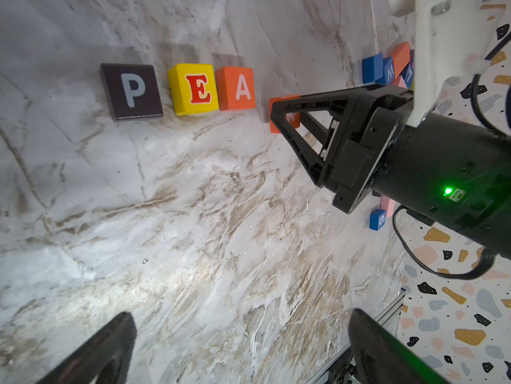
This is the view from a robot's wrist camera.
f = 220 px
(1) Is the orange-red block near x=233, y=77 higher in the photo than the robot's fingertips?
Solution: yes
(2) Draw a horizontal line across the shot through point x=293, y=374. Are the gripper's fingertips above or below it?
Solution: above
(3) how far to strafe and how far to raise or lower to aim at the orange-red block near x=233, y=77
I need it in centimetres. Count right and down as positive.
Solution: [-0.7, -9.1]
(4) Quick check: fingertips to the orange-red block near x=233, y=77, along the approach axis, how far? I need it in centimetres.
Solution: 13.0
